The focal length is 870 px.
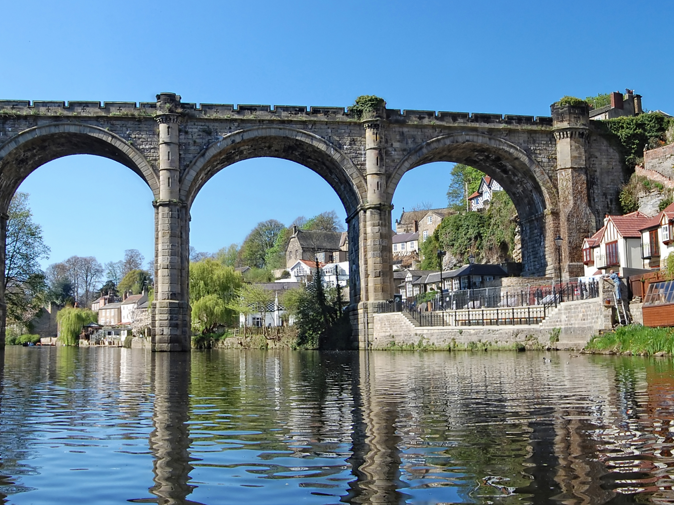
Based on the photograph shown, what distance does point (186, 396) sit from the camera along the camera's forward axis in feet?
47.3

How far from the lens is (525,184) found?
4543 centimetres

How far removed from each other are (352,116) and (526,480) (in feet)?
122

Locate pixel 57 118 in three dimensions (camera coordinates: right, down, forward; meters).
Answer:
(-12.77, -6.18, 40.54)

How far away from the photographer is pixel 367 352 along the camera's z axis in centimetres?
3975

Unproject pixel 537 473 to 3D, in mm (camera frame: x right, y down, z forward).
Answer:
(1501, 1644, 6414)

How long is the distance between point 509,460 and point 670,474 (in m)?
1.33

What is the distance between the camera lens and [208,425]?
10.0 m

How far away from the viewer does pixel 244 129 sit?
4151 centimetres

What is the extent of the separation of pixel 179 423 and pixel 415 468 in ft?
14.1

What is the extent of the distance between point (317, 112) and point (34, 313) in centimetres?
4642

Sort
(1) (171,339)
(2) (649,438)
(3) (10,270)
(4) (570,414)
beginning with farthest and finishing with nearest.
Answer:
(3) (10,270) > (1) (171,339) > (4) (570,414) > (2) (649,438)

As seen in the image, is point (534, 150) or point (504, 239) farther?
point (504, 239)

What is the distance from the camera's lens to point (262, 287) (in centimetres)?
7989

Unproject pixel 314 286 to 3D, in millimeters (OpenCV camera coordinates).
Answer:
(-1263, 1965, 51130)

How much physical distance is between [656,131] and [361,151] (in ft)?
59.5

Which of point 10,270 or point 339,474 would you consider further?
point 10,270

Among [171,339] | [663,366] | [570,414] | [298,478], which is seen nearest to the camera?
[298,478]

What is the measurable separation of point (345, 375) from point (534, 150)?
26.8 metres

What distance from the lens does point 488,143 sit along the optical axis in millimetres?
43435

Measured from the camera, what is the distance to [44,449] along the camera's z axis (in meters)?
8.20

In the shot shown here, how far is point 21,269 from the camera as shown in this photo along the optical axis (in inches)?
2263

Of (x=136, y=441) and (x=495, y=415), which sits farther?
(x=495, y=415)
